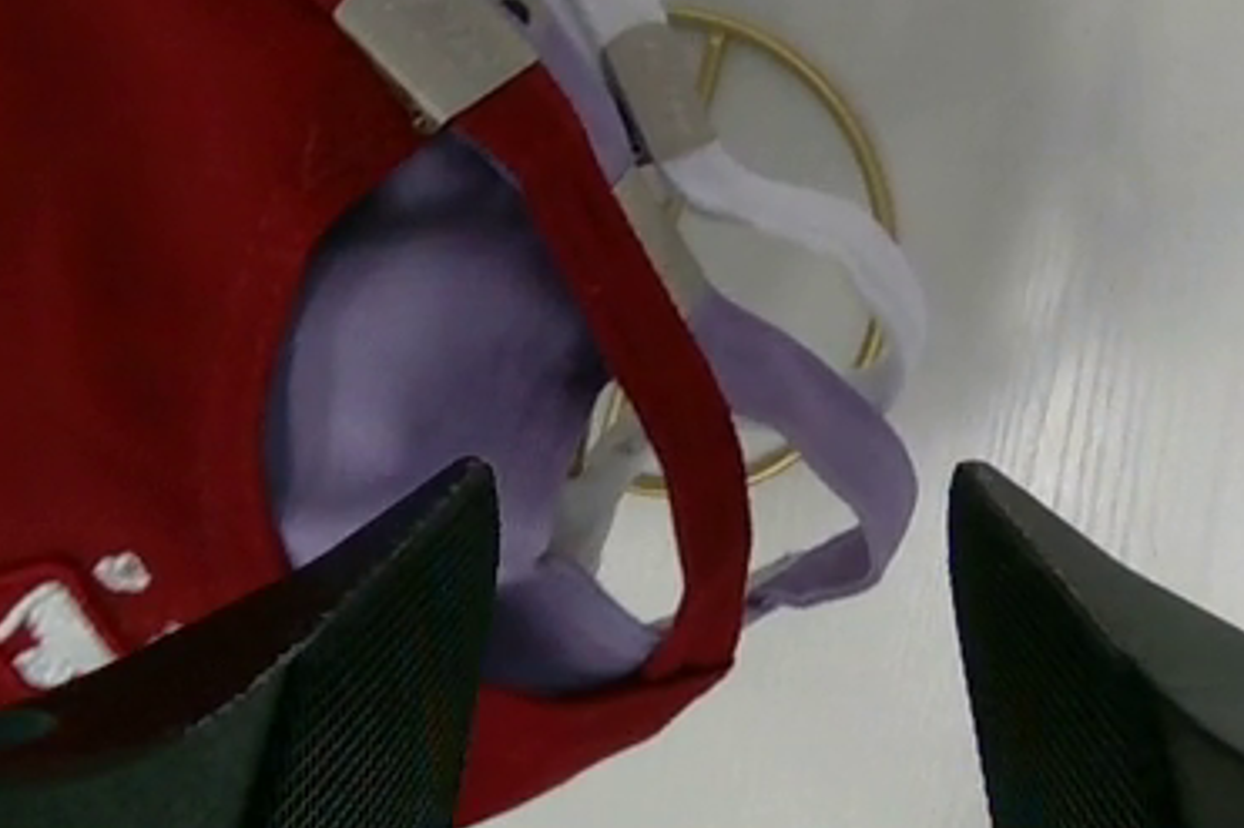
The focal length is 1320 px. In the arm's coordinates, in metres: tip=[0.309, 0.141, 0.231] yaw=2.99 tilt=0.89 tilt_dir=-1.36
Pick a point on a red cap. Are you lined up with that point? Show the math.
Red cap: at (8, 155)
Spot straight below the gripper: (858, 416)
Offset right in the image ≈ -0.077 m
Offset up in the image ≈ 0.037 m
Image right, in the arm's axes = (cos(yaw), sin(yaw)) = (cos(2.99), sin(2.99)) = (-0.989, 0.151)
Image up, in the arm's axes = (-sin(yaw), cos(yaw)) = (-0.151, -0.989)
Move = offset right · image right + offset up · image up = -0.077 · (-0.989, 0.151) + 0.037 · (-0.151, -0.989) = (0.071, -0.048) m
Goal = tip + move = (0.309, 0.141) + (0.071, -0.048) = (0.380, 0.093) m
Distance to move = √(0.071² + (-0.048)²) = 0.086 m
Lined up (within 0.02 m)? 0.086 ≥ 0.02, so no
